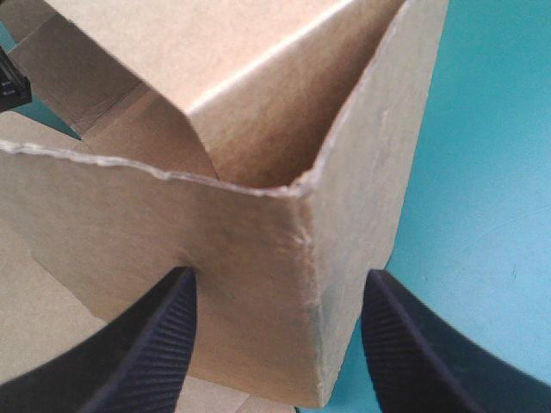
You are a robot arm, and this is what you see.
Is the brown cardboard box at (284, 254) at a distance of less than 61 millimetres from the tips of the gripper fingers?
yes

